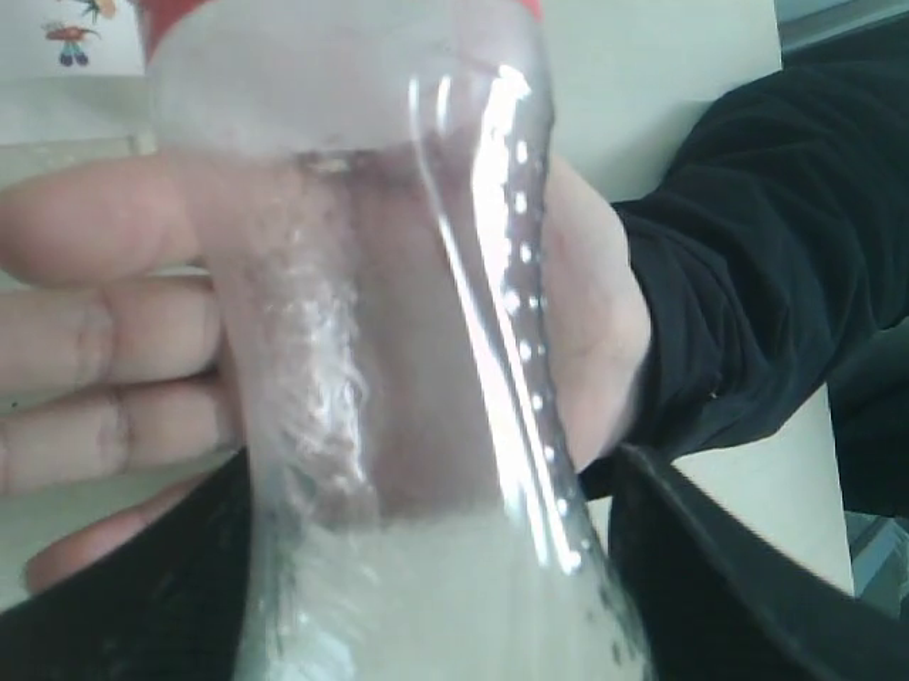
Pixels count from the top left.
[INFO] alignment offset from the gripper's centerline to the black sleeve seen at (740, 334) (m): right: 0.100, down: 0.024
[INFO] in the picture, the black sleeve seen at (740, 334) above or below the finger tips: above
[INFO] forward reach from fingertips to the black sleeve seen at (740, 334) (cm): 12.9
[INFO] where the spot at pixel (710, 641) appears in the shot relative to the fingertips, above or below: below
